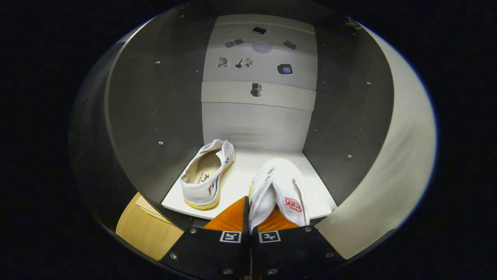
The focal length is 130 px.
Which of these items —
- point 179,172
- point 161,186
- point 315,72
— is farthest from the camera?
point 315,72

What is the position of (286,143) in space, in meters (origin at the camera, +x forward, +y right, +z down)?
(0.401, 0.113, -0.004)

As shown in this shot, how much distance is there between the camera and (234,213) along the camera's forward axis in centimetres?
10.0

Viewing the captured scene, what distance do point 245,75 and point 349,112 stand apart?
28.0cm

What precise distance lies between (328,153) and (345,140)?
6.6cm

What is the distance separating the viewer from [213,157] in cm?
27.2

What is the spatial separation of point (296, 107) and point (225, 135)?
233mm

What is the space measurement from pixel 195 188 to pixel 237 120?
0.260 meters

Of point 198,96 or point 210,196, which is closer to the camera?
point 210,196

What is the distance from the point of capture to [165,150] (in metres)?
0.192

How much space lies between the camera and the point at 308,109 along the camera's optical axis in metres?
0.338

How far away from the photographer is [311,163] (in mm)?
331

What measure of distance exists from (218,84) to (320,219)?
453 millimetres

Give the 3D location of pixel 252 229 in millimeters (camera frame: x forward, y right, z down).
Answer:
(75, 0, 72)

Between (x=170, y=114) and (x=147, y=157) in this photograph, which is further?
(x=170, y=114)

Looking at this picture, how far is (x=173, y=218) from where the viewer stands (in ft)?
0.639

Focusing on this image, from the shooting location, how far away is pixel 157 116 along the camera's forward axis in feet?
0.521

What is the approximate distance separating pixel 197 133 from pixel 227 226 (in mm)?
313

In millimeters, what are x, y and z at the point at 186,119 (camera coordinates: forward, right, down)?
(263, -152, -68)

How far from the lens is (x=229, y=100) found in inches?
13.17

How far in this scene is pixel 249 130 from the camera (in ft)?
1.251

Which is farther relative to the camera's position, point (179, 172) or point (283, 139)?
point (283, 139)

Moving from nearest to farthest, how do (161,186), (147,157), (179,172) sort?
(147,157), (161,186), (179,172)
